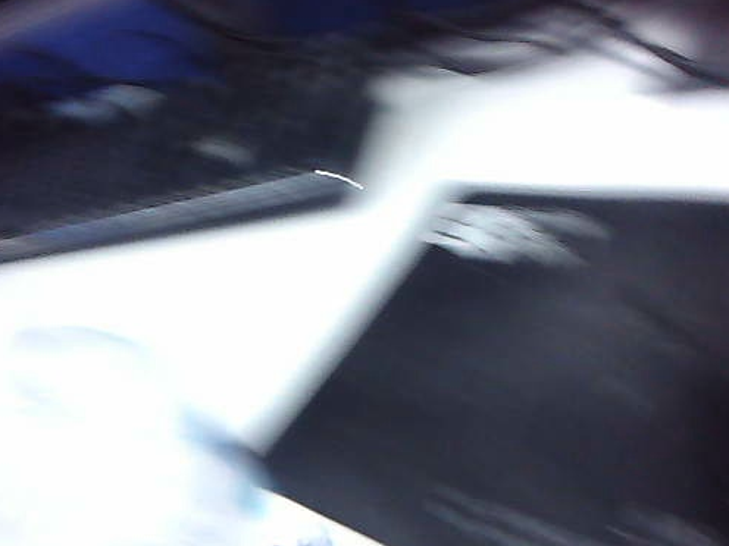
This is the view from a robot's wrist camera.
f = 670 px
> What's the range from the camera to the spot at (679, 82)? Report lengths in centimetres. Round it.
39 centimeters
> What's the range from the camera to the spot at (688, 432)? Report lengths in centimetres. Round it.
22 centimeters
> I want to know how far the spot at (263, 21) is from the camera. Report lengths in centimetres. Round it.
55 centimeters
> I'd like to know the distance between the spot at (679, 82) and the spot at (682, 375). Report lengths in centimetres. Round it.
22 centimeters
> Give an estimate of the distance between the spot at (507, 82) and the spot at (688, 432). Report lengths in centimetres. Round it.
30 centimeters
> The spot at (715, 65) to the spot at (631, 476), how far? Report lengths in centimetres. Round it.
26 centimeters
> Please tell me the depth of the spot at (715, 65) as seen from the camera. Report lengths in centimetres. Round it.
38 centimeters
